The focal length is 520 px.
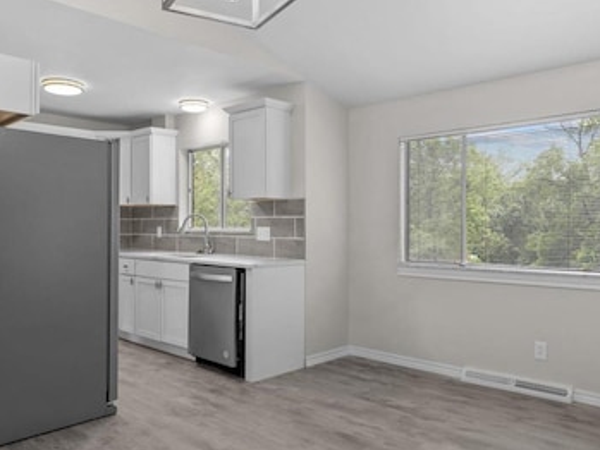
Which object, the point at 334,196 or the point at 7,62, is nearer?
the point at 7,62

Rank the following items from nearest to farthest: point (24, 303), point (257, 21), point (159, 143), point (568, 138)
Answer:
point (257, 21) → point (24, 303) → point (568, 138) → point (159, 143)

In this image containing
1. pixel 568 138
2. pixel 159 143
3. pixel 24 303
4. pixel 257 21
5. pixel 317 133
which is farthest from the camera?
pixel 159 143

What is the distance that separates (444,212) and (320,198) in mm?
1047

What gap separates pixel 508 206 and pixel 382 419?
1.84 metres

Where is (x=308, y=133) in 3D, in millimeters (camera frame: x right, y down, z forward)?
(70, -787, 4424)

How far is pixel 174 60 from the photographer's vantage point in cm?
383

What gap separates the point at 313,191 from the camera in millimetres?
4470

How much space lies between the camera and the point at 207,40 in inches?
143

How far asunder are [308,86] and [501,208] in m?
1.86

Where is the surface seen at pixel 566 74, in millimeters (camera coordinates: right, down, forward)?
(1804, -1020, 3553)

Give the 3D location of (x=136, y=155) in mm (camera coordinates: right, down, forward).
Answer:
(-1830, -778, 5727)

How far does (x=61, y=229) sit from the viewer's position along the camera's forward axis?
2988 mm

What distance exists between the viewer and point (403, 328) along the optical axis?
14.5 feet

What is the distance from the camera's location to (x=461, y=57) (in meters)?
3.68

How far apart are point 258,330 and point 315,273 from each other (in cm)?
78

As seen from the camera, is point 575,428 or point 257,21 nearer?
point 257,21

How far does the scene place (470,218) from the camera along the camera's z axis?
13.5ft

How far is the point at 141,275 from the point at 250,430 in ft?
7.93

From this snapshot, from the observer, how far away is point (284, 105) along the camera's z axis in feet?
14.5

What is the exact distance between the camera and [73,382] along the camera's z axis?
3047mm

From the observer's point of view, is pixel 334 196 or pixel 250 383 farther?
pixel 334 196

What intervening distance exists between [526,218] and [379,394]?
65.3 inches
